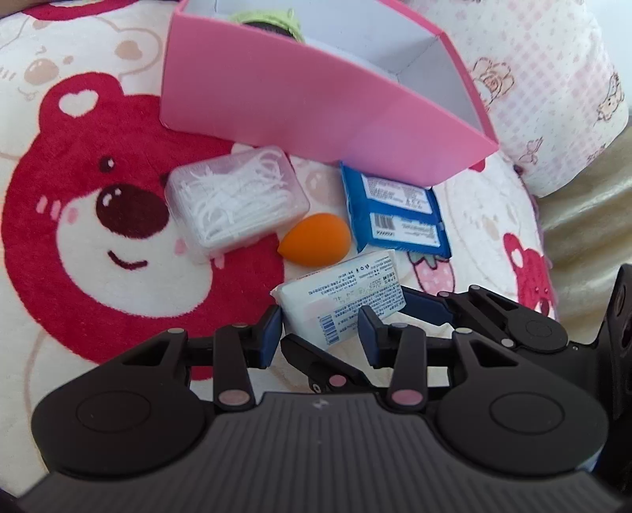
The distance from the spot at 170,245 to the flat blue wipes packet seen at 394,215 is nineteen centimetres.
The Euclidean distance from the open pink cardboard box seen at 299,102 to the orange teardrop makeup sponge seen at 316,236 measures ten centimetres.
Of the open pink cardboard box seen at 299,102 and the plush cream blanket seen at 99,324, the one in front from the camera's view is the plush cream blanket.
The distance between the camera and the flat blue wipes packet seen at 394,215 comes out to twenty-six centimetres.
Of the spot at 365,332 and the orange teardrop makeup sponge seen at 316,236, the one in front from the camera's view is the spot at 365,332.
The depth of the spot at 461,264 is thirty-one centimetres.
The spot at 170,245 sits eighteen centimetres from the camera.
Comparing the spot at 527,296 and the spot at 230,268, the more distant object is the spot at 527,296.
